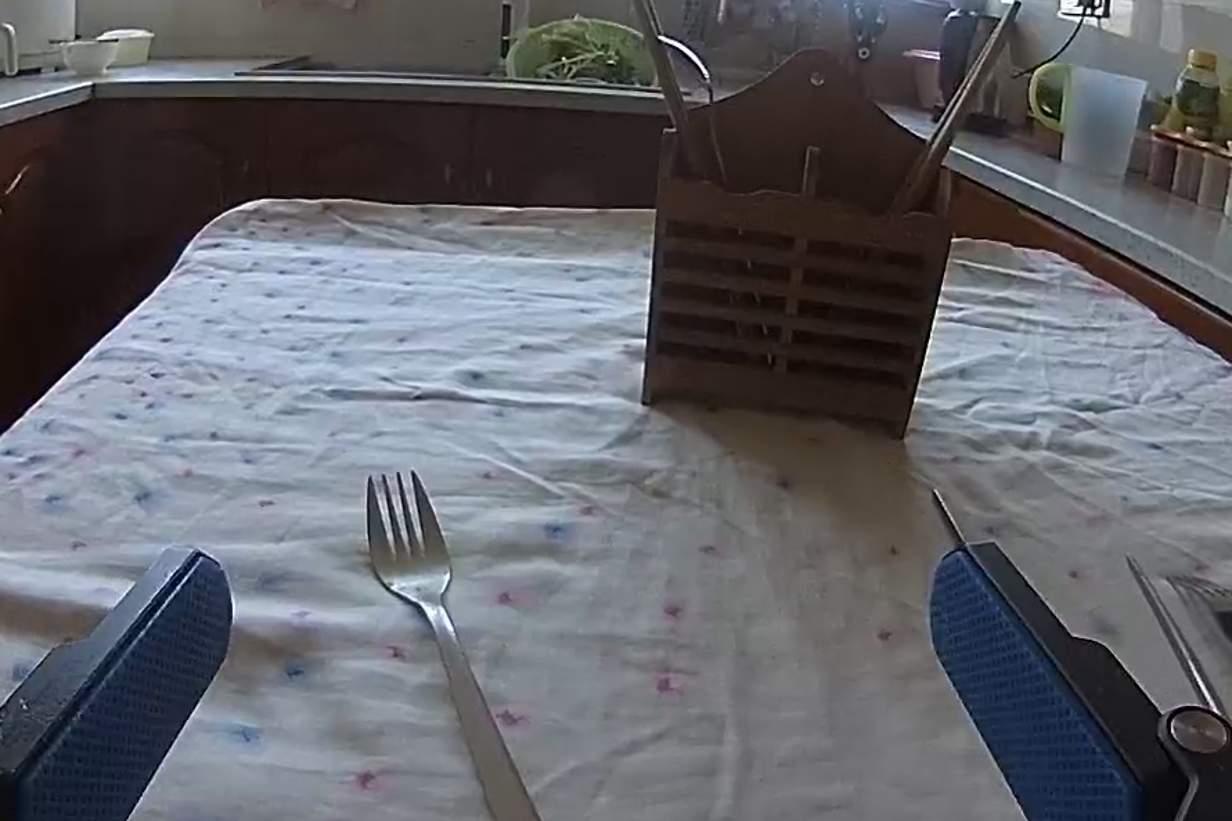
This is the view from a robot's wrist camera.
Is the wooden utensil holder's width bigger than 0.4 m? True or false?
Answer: False
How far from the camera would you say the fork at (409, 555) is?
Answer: The depth of the fork at (409, 555) is 0.293 m.
